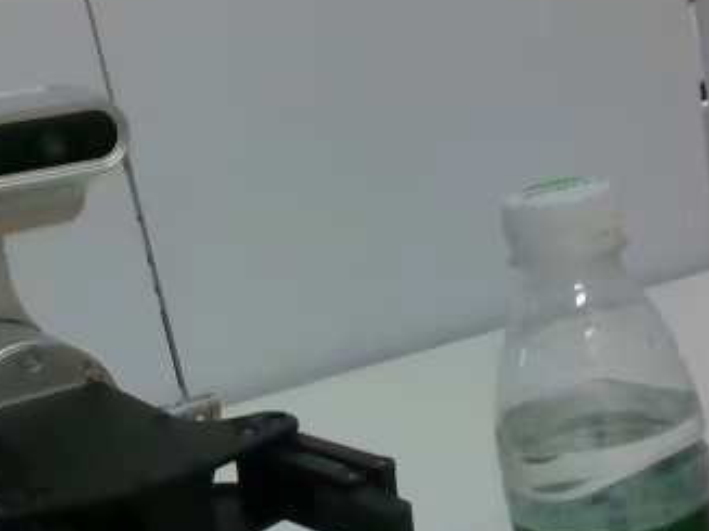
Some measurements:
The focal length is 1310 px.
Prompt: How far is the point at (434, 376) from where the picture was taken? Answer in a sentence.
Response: It's roughly 853 millimeters from the lens.

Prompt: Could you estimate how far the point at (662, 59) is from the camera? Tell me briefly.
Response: About 954 millimeters.

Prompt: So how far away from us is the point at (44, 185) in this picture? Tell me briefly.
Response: 405 millimeters or so.

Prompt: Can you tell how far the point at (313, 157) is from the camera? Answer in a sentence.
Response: I'd estimate 888 millimeters.

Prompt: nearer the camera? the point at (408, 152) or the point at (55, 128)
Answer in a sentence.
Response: It looks like the point at (55, 128) is nearer.

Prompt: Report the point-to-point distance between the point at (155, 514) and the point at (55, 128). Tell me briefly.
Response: Somewhere around 128 millimeters.

